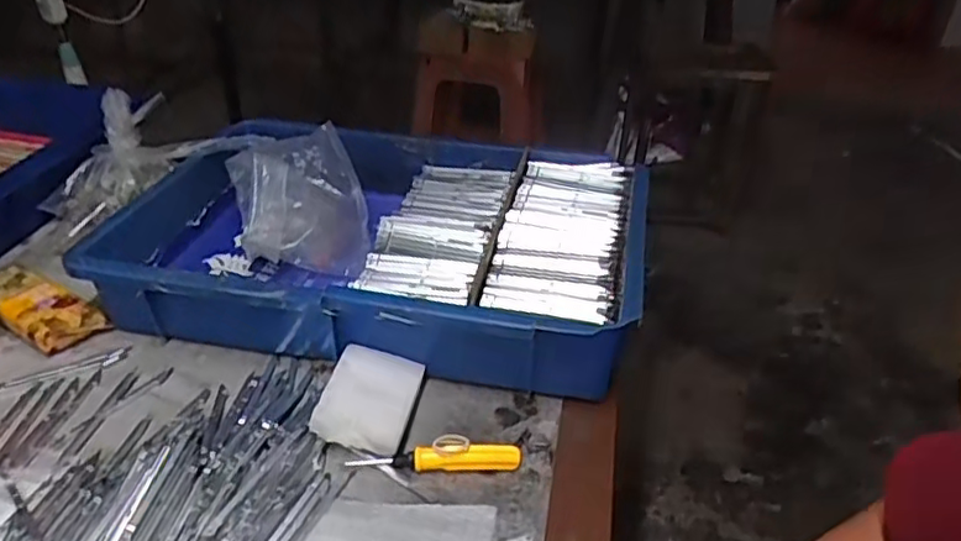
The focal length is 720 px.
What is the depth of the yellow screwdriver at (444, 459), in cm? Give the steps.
Opposite edges: (346, 461), (522, 459)
Real size across the line of sight ≈ 11.7 cm
Apparent size = √((522 − 346)² + (461 − 459)²) = 176 px
Depth = focal length × real size ÷ apparent size = 720 × 11.7 ÷ 176 = 47.9 cm
